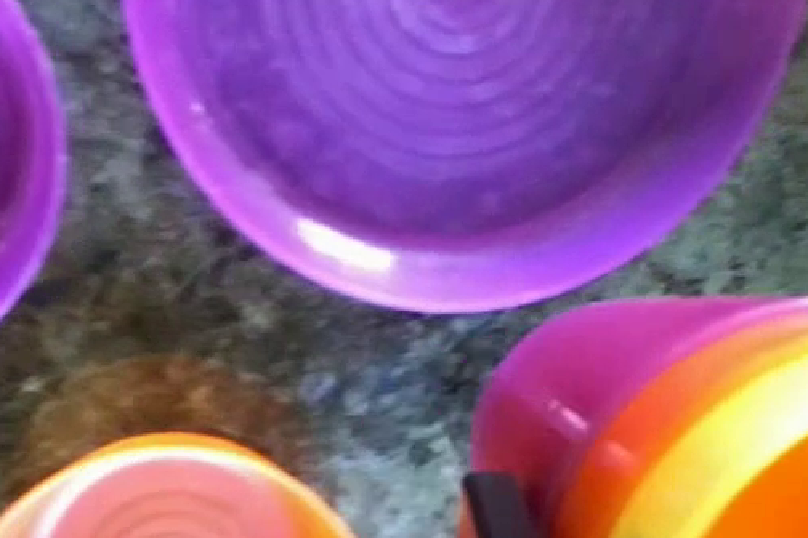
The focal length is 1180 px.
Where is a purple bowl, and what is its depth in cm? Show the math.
Position in the image: (465, 37)
Edges: (143, 81), (778, 81)
Apparent size = 778 - 143 = 635 px
Actual size ≈ 17.6 cm
Depth = focal length * actual size / apparent size = 1180 * 17.6 / 635 = 32.7 cm
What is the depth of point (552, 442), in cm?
16.3
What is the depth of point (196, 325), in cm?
35.4
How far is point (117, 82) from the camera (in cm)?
32.9
